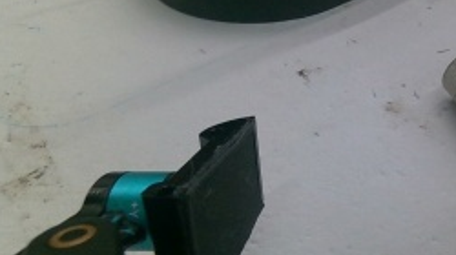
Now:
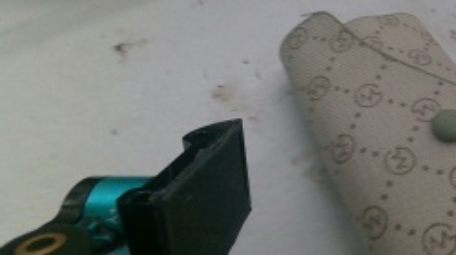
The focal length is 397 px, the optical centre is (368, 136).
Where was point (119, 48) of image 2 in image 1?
[301, 73]
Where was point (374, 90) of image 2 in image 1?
out of view
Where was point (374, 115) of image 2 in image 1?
out of view
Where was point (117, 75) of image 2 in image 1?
[306, 93]
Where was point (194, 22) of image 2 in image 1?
[354, 56]
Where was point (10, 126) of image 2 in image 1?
hidden
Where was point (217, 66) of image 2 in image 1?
[383, 88]
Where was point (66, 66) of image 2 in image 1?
[265, 86]
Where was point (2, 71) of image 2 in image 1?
[219, 89]
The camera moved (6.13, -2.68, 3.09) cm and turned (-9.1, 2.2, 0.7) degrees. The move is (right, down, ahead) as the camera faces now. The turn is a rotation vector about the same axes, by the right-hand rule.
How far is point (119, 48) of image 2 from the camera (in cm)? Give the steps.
Same point in image 1: (301, 73)
Lens distortion: small
Corrected for the turn = (301, 73) rotated by (9.1, -2.2, -0.7) degrees = (281, 6)
Parallax in x = 281 - 119 = 162 px
Pixels from centre = 281 - 368 = -87 px
Depth = (focal length * move right - pixels from centre * move ahead) / parallax = (397 * 6.13 - (-87) * 3.09) / 162 = (2433.61 - (-268.83)) / 162 = 2702.44 / 162 = 16.7 cm
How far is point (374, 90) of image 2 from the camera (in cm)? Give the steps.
Same point in image 1: out of view, so can't triangulate
Depth ≈ 12.3 cm
